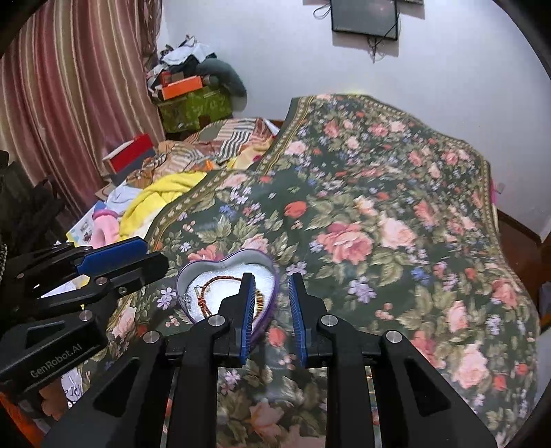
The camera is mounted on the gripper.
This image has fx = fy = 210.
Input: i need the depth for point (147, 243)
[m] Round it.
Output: 0.28m
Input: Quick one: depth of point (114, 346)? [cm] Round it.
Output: 17cm
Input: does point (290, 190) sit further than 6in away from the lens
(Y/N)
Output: Y
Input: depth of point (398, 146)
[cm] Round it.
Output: 47cm
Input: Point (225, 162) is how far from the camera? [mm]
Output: 787mm
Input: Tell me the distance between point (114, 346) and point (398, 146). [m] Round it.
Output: 0.71m
